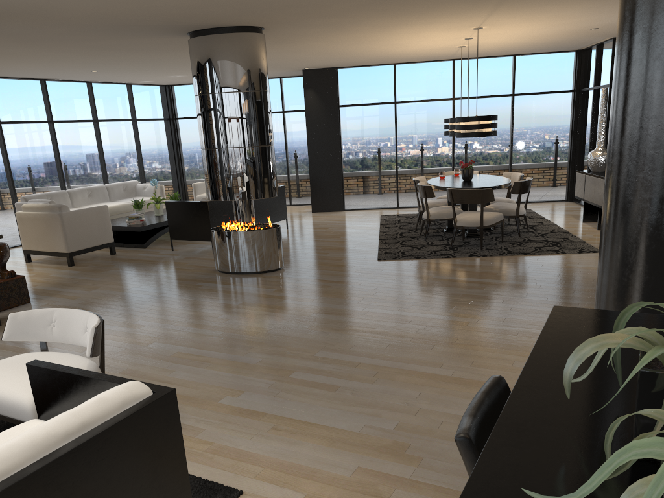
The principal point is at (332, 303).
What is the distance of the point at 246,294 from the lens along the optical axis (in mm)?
6076

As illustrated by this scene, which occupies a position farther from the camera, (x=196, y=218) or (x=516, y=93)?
(x=516, y=93)

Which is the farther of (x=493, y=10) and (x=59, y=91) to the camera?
(x=59, y=91)

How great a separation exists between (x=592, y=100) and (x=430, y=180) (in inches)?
138

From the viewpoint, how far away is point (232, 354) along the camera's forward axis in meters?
4.46

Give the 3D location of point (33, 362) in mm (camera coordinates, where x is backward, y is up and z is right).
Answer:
(-2457, -253, -1282)

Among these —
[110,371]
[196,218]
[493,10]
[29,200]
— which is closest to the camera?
[110,371]

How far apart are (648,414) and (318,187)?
11121 millimetres

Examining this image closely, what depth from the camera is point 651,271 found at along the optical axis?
2.47m

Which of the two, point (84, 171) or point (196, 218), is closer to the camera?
point (196, 218)

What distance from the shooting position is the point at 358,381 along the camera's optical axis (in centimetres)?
385

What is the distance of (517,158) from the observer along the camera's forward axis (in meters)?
11.1

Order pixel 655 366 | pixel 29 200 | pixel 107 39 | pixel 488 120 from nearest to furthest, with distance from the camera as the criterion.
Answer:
pixel 655 366
pixel 107 39
pixel 488 120
pixel 29 200

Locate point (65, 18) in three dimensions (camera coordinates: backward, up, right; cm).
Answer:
(-525, 262, -244)

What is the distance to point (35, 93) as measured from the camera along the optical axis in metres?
9.91

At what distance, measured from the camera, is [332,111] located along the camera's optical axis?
11.1m

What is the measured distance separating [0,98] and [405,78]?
7.06m

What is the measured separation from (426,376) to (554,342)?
240 cm

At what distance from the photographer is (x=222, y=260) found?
6.98 m

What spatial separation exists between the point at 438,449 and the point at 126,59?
759 cm

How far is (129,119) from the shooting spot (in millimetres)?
11671

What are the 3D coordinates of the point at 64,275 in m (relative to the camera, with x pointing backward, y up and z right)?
(-7.48, 0.37, -3.50)

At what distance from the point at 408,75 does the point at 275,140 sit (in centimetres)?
331
